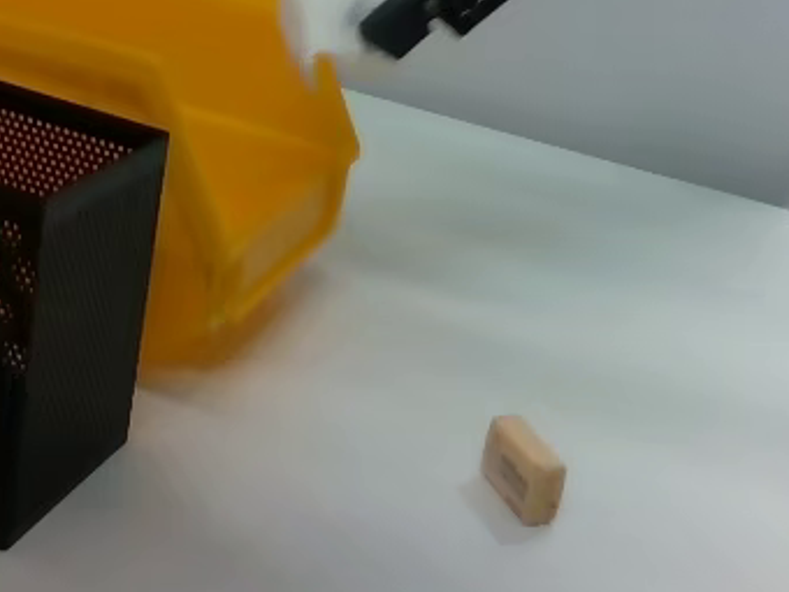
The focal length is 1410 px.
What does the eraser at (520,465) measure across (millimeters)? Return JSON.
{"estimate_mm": 34}
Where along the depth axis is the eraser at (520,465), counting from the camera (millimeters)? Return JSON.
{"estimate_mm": 460}
